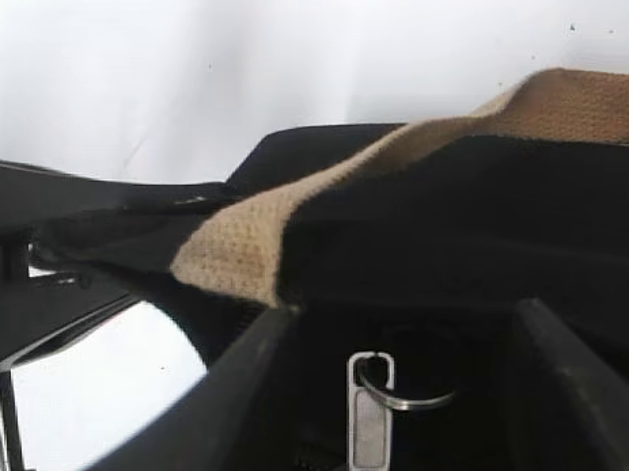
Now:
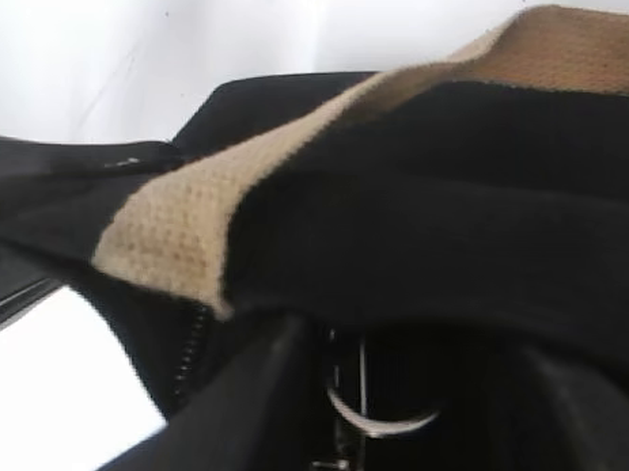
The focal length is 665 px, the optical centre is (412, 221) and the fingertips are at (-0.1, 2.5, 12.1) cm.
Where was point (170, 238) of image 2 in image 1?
[235, 248]
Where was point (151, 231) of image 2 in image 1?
[220, 243]
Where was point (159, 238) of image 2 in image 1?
[226, 248]
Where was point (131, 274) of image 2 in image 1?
[201, 278]
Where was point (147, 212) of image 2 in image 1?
[217, 229]
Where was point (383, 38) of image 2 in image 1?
[407, 90]
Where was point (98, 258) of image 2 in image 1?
[175, 266]
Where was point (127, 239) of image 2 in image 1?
[200, 251]
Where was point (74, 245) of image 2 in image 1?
[152, 260]
